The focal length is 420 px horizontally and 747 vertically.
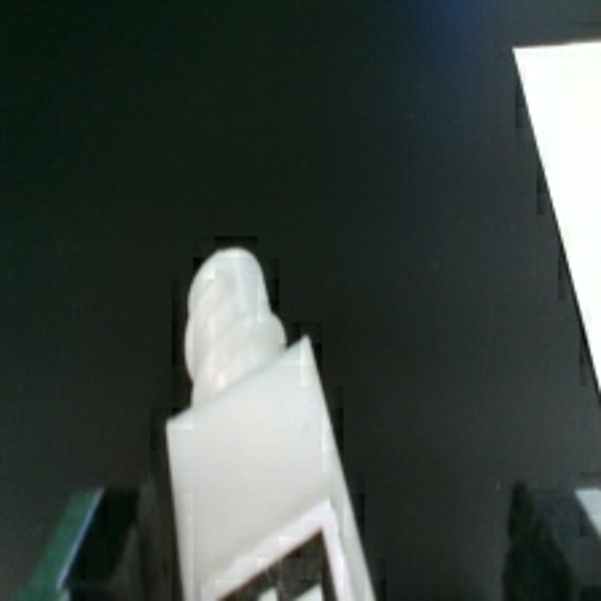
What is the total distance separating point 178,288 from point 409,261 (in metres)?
0.073

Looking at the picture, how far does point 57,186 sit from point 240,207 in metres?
0.069

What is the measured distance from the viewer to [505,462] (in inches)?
4.23

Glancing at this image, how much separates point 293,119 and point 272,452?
0.094 meters

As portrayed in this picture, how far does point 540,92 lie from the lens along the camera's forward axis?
154 millimetres

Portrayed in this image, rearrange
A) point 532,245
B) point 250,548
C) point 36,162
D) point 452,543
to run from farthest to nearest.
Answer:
1. point 36,162
2. point 532,245
3. point 452,543
4. point 250,548

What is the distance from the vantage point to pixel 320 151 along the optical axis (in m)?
0.151

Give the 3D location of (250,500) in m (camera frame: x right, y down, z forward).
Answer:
(-0.010, 0.021, 0.078)

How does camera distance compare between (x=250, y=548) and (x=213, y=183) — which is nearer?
(x=250, y=548)

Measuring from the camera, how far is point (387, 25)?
0.570ft

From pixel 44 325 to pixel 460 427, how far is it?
0.125 metres

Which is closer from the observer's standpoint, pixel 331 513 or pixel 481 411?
pixel 331 513

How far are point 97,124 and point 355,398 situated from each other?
0.118m

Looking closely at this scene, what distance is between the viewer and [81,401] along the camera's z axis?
12.3 centimetres

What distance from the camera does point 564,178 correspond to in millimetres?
138

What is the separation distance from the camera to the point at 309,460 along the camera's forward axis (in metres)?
0.079

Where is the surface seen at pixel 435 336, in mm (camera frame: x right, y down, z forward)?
(38, 7, 121)

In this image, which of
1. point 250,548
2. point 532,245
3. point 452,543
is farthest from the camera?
point 532,245

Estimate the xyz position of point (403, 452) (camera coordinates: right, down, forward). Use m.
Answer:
(0.026, 0.023, 0.110)

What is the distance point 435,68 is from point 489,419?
8.4 centimetres

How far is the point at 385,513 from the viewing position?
10.5 cm

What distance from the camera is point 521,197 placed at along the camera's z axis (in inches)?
5.40
